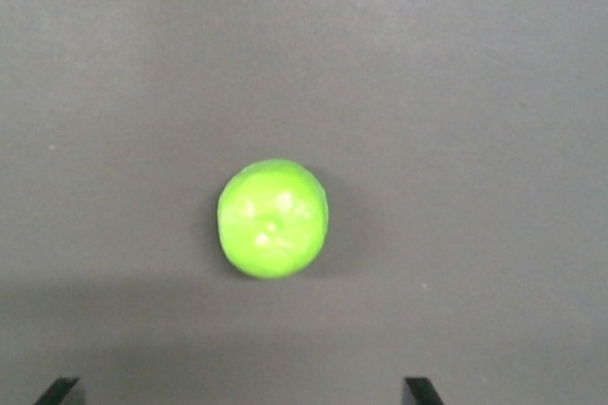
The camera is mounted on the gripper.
Query: Planning a pinch grasp on the apple: how wide is it? I need it in m.
Result: 0.073 m
